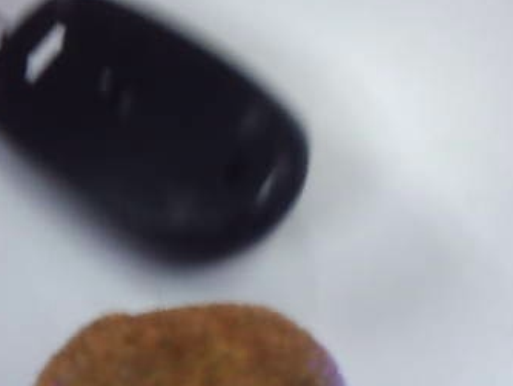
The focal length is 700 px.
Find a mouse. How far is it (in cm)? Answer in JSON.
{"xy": [125, 106], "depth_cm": 17.8}
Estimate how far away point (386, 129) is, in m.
0.211
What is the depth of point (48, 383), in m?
0.082
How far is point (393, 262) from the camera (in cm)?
19.5
